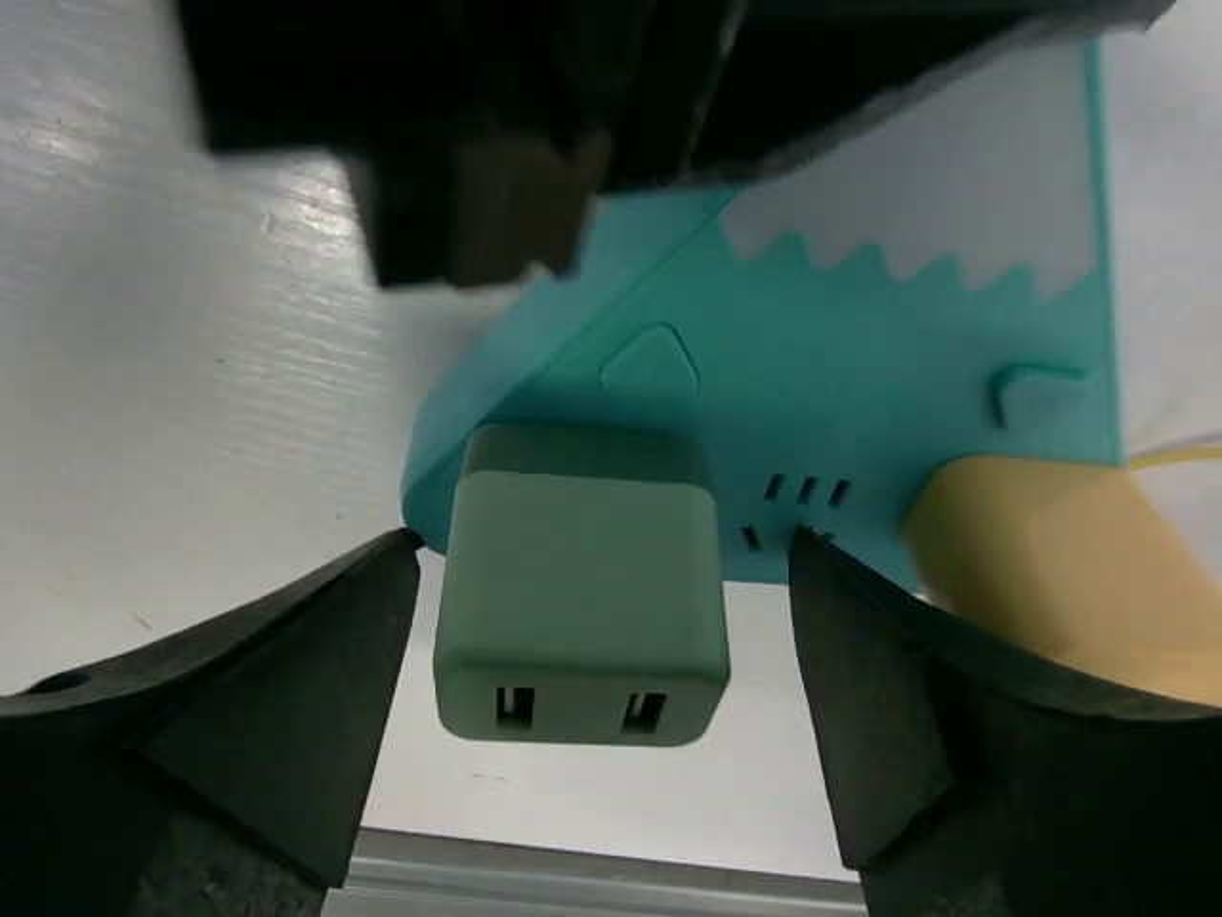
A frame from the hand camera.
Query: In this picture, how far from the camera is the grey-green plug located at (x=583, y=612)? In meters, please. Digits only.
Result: 0.105
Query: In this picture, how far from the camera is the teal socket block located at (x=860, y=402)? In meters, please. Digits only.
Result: 0.123
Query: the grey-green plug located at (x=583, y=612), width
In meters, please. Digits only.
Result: 0.041
